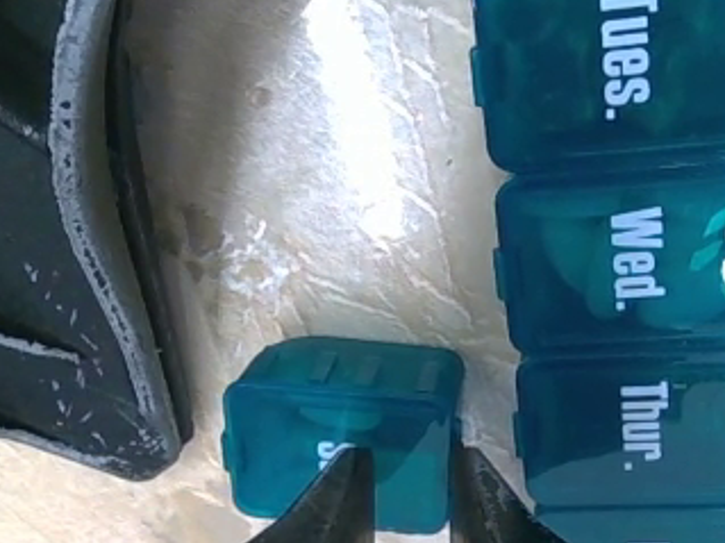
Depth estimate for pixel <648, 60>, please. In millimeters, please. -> 115 mm
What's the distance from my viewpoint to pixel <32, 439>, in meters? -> 0.158 m
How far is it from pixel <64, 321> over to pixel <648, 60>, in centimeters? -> 9.4 cm
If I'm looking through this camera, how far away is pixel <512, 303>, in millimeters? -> 133 mm
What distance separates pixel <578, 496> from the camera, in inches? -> 5.6 in
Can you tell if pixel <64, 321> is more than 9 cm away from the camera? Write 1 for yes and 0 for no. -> 1
